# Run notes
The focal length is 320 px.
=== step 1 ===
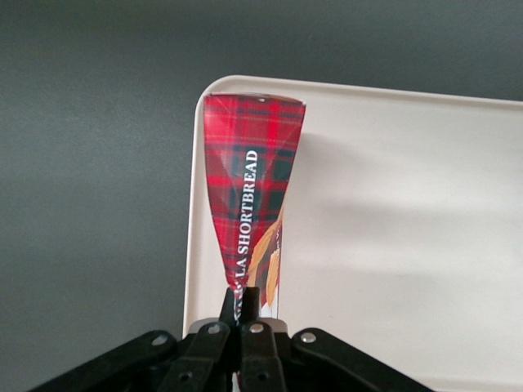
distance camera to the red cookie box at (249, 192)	12.4 centimeters
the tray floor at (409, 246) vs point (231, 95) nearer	point (231, 95)
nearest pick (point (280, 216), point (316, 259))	point (280, 216)
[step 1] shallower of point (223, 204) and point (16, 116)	point (223, 204)
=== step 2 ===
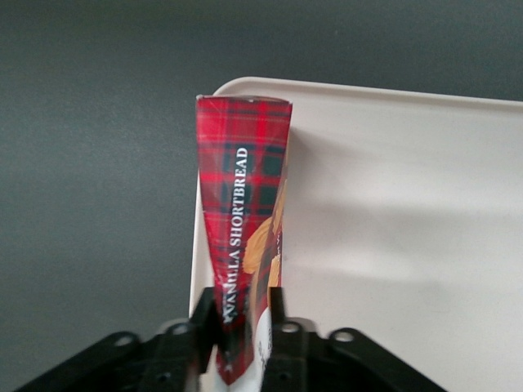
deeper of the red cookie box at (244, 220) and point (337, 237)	point (337, 237)
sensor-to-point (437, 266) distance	24.0 centimeters
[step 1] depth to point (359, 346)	29.5 centimeters
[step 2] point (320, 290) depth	24.3 centimeters
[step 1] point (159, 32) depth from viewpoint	26.3 centimeters
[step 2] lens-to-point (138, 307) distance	24.8 centimeters
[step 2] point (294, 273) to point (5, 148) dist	23.8 centimeters
